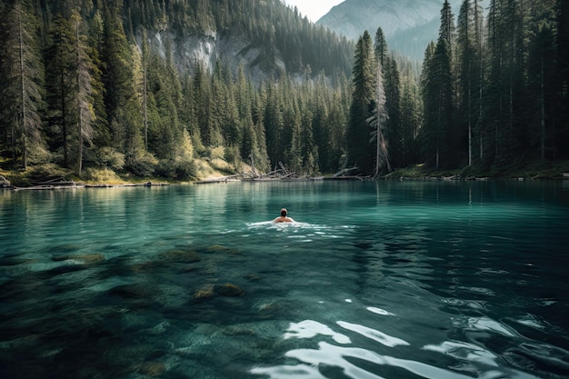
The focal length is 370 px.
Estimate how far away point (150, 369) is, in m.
4.320
